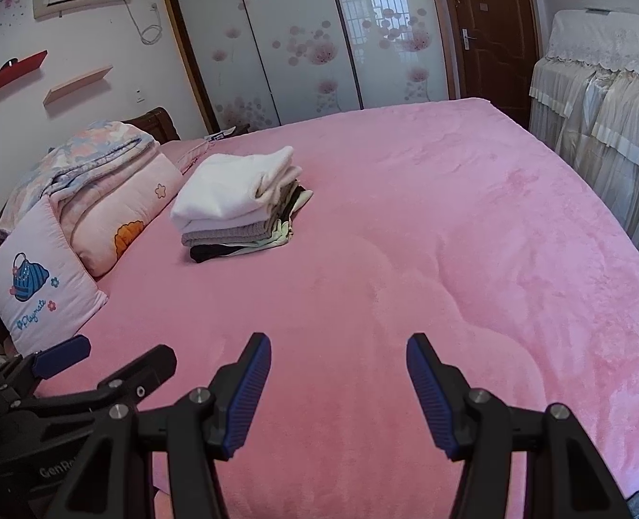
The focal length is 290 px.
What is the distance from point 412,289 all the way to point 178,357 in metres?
0.416

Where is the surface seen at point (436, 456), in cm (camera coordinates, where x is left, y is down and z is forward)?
(-12.3, 21.4, 24.4)

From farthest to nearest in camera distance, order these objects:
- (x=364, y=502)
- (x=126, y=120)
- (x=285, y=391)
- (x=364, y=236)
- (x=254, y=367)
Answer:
(x=126, y=120) > (x=364, y=236) > (x=285, y=391) > (x=364, y=502) > (x=254, y=367)

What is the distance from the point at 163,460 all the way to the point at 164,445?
0.383m

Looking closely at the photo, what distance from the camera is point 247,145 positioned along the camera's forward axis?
4.733 feet

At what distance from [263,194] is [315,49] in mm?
1857

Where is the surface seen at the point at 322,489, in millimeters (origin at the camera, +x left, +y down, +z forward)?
(1, 253, 248)

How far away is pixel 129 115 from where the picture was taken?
4.871ft

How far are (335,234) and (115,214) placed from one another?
2.597 feet

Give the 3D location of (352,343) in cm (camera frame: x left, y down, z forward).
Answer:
(-4.5, 11.5, 38.9)

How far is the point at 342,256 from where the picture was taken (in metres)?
0.542

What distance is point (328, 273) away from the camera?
0.517 metres

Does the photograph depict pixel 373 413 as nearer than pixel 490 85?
Yes

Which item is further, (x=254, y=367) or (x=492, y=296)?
(x=492, y=296)

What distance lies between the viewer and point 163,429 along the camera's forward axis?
0.233ft

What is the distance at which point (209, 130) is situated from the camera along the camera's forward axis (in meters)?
2.348

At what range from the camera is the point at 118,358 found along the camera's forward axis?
0.487 metres

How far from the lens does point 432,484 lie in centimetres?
22.1

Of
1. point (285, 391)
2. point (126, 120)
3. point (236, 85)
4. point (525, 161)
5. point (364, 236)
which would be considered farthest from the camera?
point (236, 85)

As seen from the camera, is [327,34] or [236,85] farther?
[236,85]

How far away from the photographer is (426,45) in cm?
157.8

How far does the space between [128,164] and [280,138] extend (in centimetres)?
75.5

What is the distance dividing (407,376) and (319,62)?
7.331 ft
